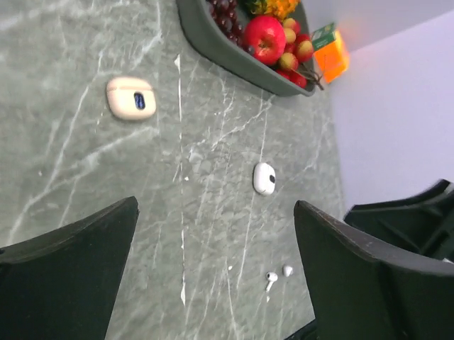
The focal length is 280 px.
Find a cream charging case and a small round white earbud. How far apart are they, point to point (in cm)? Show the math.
Cream charging case: pixel (131, 99), depth ~ 28.7 cm
Small round white earbud: pixel (272, 276), depth ~ 44.7 cm
Gap in the image plane ~ 29.9 cm
Depth gap = 44.7 - 28.7 = 16.0 cm
Total distance = sqrt(gap in the image plane**2 + depth gap**2) = sqrt(29.9**2 + 16.0**2) = 33.9 cm
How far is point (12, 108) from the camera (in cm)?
22.7
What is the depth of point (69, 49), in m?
0.271
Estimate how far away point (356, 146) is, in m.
0.824
